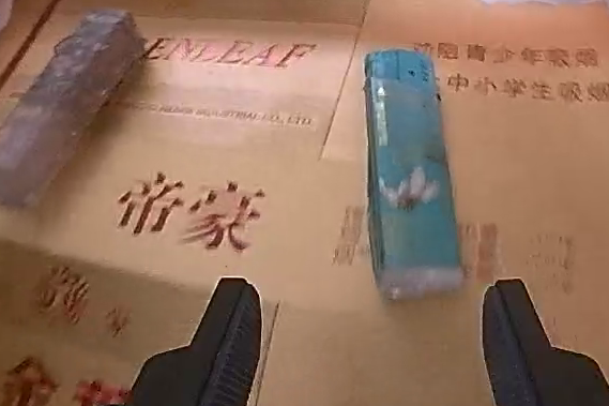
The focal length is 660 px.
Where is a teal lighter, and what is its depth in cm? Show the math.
Location: (415, 235)
Endpoints: (367, 177), (449, 168)
Span in the image = sqrt((449 - 367)^2 + (177 - 168)^2) = 82 px
Actual span: about 2.3 cm
Distance from the camera = focal length * actual span / span in the image = 660 * 2.3 / 82 = 18.5 cm
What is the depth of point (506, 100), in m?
0.211
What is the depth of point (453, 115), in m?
0.209
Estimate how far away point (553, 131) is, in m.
0.202
